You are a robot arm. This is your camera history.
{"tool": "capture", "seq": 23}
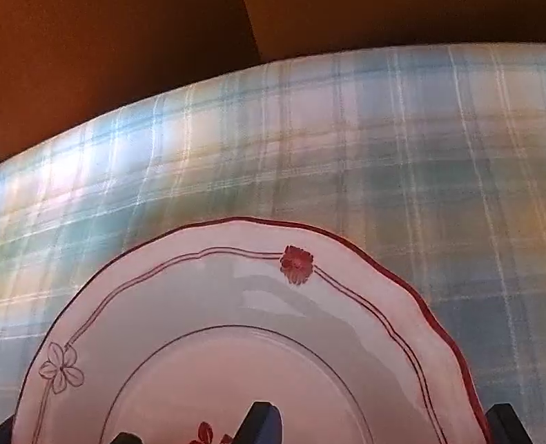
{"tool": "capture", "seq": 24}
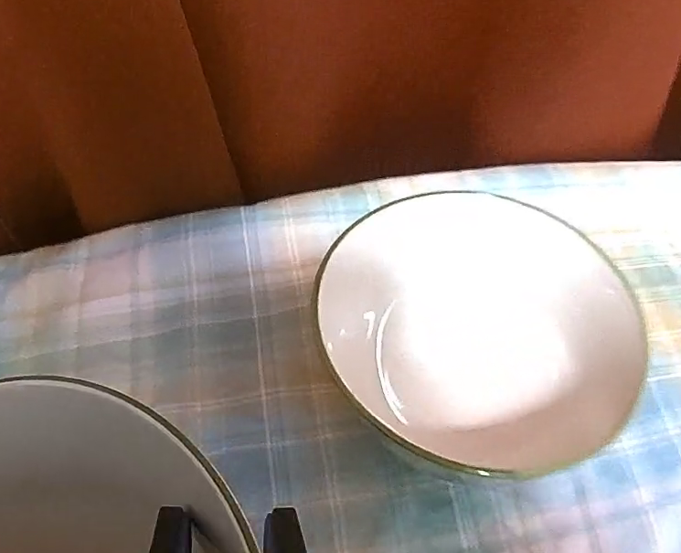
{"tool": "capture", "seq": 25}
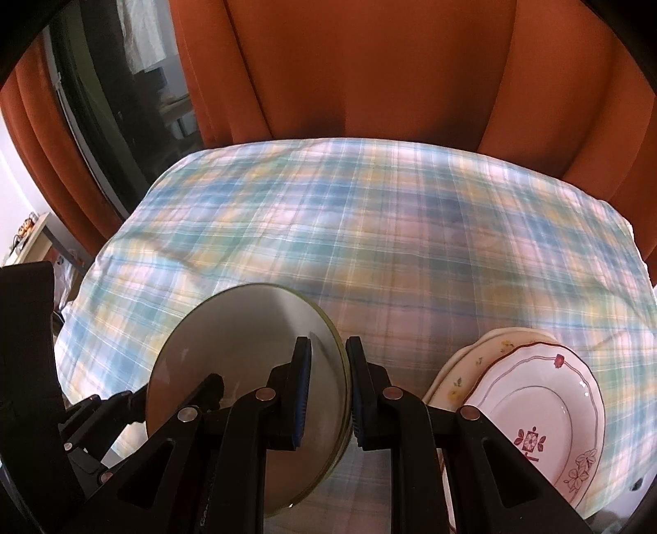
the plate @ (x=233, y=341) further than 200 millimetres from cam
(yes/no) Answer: no
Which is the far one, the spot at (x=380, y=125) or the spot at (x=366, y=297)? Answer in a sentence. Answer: Looking at the spot at (x=380, y=125) and the spot at (x=366, y=297), the one further back is the spot at (x=380, y=125).
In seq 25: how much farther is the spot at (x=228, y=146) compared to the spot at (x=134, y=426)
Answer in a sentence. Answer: The spot at (x=228, y=146) sits deeper in the scene than the spot at (x=134, y=426), by 309 millimetres.
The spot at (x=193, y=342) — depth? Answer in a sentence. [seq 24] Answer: The distance between the lens and the spot at (x=193, y=342) is 260 millimetres.
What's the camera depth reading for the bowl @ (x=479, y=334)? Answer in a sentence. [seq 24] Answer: The distance from the camera to the bowl @ (x=479, y=334) is 246 millimetres.
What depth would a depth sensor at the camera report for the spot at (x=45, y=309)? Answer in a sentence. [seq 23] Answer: The estimated depth of the spot at (x=45, y=309) from the camera is 207 millimetres.
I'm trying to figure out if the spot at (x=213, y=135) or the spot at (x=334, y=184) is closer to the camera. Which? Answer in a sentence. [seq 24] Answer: Between the spot at (x=334, y=184) and the spot at (x=213, y=135), the nearer to the camera turns out to be the spot at (x=213, y=135).
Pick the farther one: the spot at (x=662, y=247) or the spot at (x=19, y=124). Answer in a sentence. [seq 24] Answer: Of the spot at (x=662, y=247) and the spot at (x=19, y=124), the more distant from the viewpoint is the spot at (x=662, y=247).
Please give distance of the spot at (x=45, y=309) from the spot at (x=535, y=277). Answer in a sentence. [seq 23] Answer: The distance separating the spot at (x=45, y=309) and the spot at (x=535, y=277) is roughly 237 millimetres.
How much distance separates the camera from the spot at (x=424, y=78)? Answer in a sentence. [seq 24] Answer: The spot at (x=424, y=78) sits 300 millimetres from the camera.
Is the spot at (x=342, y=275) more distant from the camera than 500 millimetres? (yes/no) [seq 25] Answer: no
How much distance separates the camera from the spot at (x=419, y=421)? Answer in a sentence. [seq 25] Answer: The photo places the spot at (x=419, y=421) at a depth of 62 millimetres.
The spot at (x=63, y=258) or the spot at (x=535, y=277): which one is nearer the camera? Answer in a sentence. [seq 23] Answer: Checking the spot at (x=63, y=258) against the spot at (x=535, y=277), the one with less depth is the spot at (x=535, y=277).
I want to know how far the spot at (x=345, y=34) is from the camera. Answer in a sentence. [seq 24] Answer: From the lens, the spot at (x=345, y=34) is about 265 millimetres away.
